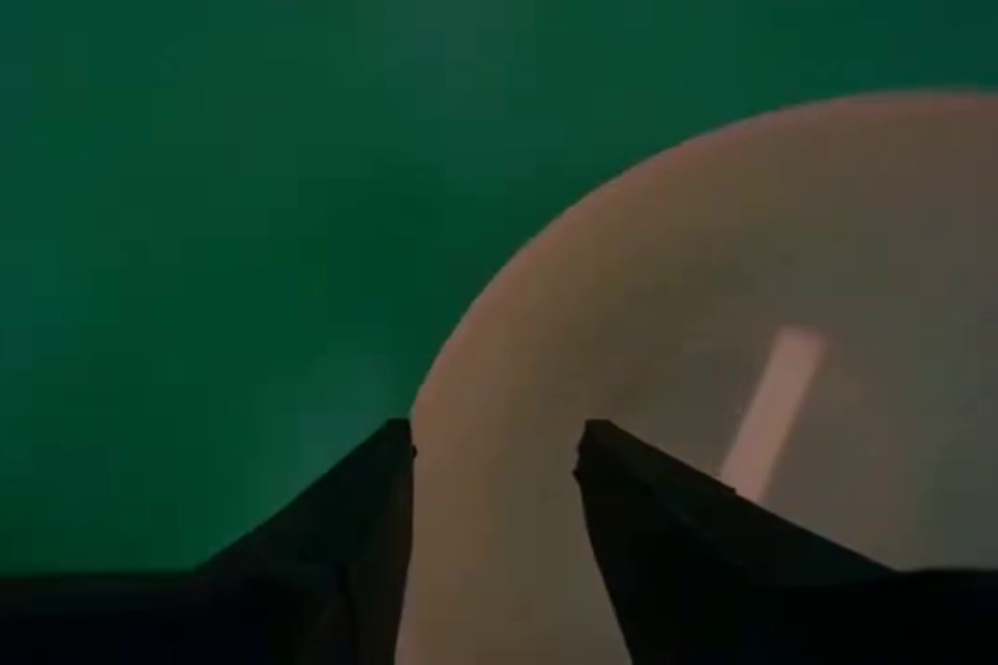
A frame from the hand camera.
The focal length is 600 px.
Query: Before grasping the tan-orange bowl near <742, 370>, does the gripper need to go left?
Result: no
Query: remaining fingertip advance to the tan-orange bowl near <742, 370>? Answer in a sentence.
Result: Projected onto the approach axis, the distance from the fingertips to the tan-orange bowl near <742, 370> comes to 4.2 centimeters.
